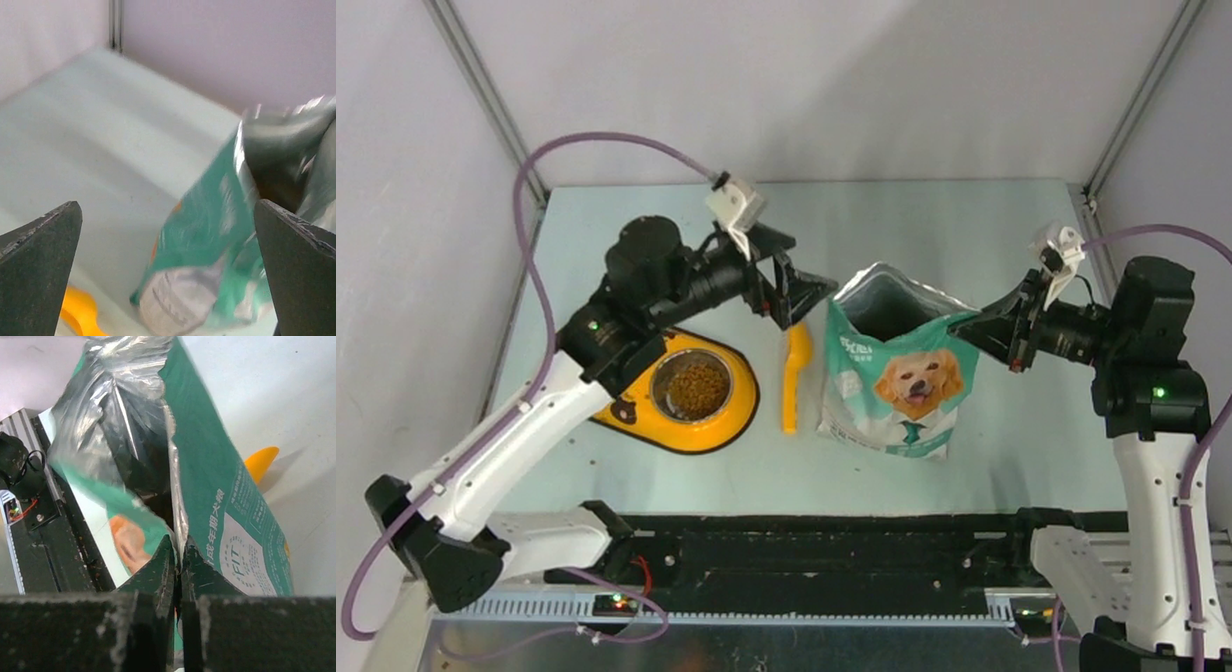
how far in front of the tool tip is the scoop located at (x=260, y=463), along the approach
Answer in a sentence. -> The forward distance from the fingertips along the gripper's axis to the scoop located at (x=260, y=463) is 0.285 m.
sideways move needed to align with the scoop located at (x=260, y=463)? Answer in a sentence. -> The side-to-side move that centers the gripper on the scoop located at (x=260, y=463) is 0.131 m right.
